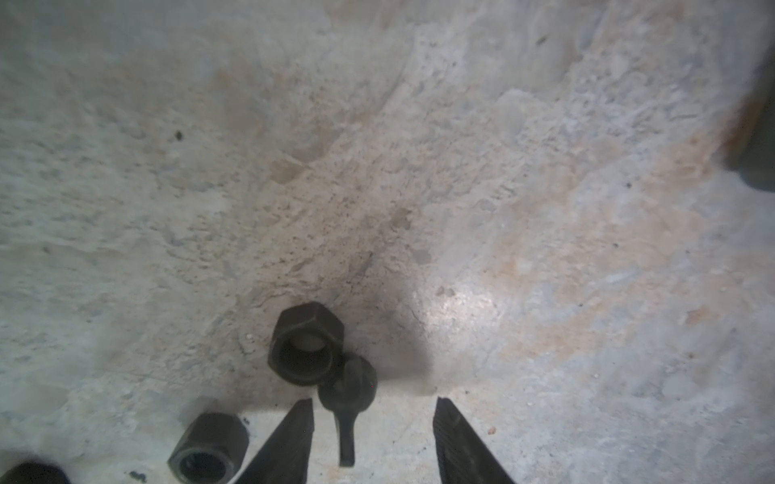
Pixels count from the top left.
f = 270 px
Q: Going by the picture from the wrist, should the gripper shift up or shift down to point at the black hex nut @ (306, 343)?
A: up
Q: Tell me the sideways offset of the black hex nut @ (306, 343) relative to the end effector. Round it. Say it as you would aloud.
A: two centimetres to the left
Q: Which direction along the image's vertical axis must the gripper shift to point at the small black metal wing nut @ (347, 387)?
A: up
